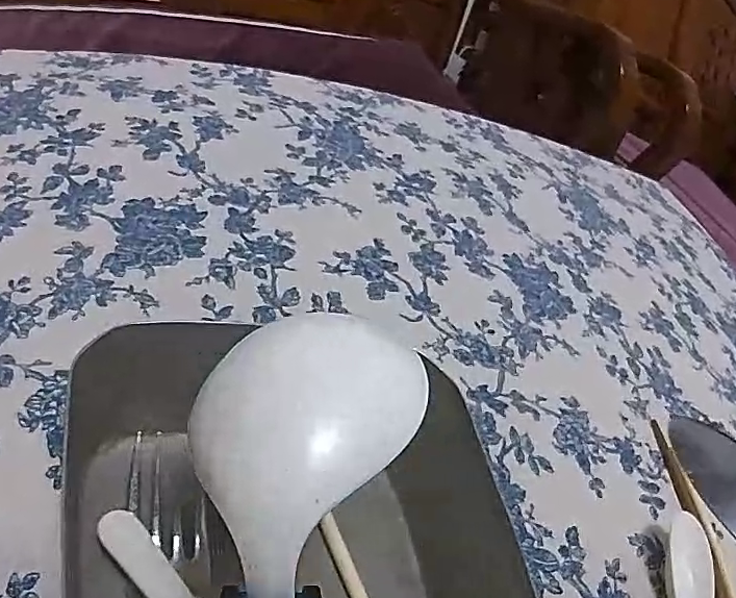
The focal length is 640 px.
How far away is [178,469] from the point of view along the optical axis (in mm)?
203

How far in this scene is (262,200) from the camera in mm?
362

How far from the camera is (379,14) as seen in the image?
3.721ft

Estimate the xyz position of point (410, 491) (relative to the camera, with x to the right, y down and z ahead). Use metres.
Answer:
(0.016, 0.068, 0.221)

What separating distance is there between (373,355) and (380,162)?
335 mm

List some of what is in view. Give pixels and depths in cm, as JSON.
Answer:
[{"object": "metal tray", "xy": [492, 573], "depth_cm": 17.4}]

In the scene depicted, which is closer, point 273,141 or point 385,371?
point 385,371

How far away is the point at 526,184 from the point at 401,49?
706mm

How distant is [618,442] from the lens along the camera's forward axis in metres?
0.309

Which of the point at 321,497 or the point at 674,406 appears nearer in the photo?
the point at 321,497

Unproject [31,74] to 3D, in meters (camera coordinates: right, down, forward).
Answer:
(-0.244, -0.186, 0.424)

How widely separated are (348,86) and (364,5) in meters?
0.659

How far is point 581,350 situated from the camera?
361 mm

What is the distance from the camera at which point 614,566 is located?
0.245 m

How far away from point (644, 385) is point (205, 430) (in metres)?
0.310

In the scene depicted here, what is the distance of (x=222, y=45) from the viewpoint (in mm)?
899

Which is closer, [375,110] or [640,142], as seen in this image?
[375,110]

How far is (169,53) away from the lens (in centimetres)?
81.9
